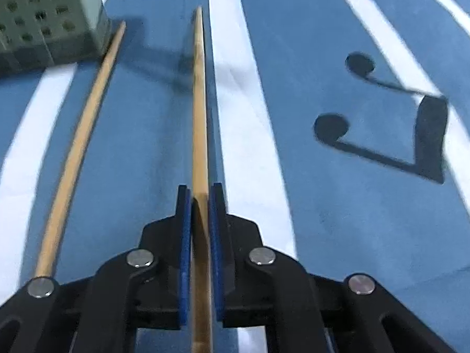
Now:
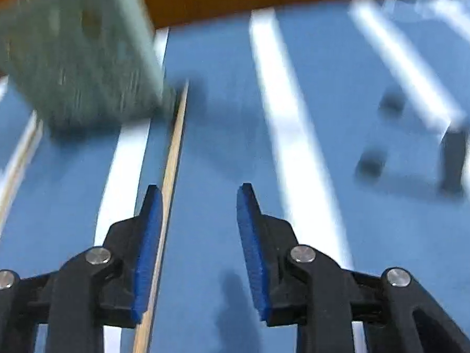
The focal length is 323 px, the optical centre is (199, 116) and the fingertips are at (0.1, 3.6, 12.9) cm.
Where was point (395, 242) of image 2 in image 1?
[353, 221]
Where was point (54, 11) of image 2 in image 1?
out of view
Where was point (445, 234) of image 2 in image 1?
[412, 222]
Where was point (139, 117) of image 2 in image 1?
[68, 59]
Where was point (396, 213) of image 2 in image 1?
[355, 188]
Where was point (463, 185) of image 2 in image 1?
[435, 167]
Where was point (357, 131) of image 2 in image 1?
[314, 93]
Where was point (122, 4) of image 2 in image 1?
out of view
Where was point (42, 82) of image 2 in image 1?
out of view
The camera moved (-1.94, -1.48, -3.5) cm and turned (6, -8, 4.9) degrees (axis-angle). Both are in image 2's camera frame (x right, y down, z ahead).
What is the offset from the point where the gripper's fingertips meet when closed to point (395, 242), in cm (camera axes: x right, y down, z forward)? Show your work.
In image 1: (353, 221)
Lens distortion: too large to triangulate
Depth ≈ 15.5 cm
Right of the camera ≈ 11.6 cm
Down from the camera ≈ 7.4 cm
From the fingertips = (right, down, depth) - fingertips = (11.6, 7.4, 15.5) - (0.1, 3.6, 12.9) = (11.5, 3.8, 2.6) cm
Between the fingers? no
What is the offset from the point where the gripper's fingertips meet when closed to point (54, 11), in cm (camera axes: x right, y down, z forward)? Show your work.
In image 1: out of view, so can't triangulate
Depth ≈ 20.5 cm
Right of the camera ≈ -10.3 cm
Down from the camera ≈ -7.5 cm
From the fingertips = (right, down, depth) - fingertips = (-10.3, -7.5, 20.5) - (0.1, 3.6, 12.9) = (-10.4, -11.1, 7.6) cm
Between the fingers? no
